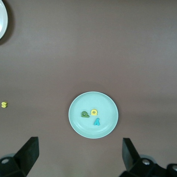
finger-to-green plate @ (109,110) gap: 0.429 metres
